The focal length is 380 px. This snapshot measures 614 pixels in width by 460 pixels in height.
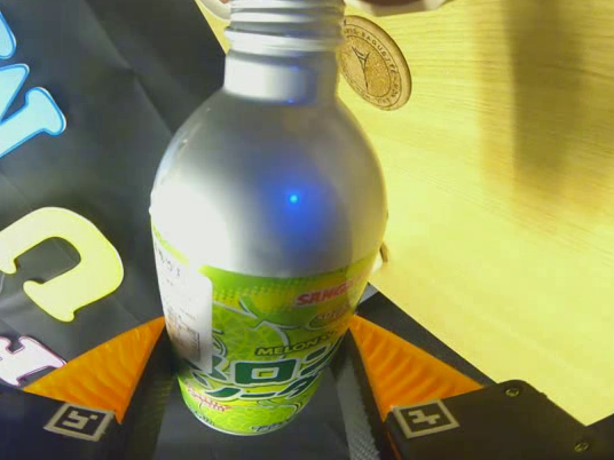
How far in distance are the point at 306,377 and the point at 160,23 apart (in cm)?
71.3

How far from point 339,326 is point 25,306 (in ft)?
3.205

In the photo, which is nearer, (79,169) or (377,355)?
(377,355)

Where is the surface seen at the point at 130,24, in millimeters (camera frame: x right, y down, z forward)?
(-324, -433, 541)

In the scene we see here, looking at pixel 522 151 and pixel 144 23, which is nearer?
pixel 522 151

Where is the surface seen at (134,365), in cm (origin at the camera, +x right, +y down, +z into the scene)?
(-5.4, 5.4, 10.8)

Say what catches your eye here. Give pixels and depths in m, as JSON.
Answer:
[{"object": "bottle", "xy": [267, 204], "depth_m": 0.076}]

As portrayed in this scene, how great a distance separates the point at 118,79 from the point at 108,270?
480 millimetres

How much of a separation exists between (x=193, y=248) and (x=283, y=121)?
0.038m

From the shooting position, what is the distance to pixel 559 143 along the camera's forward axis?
0.616 feet

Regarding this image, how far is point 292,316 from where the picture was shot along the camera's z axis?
9.4cm

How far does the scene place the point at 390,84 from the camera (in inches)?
11.36

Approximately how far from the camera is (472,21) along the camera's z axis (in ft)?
0.585

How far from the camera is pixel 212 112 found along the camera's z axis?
80 mm

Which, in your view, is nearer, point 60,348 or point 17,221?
point 17,221

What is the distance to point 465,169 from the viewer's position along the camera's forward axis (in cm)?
28.9

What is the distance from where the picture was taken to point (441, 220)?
0.373m

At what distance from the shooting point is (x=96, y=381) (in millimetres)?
95
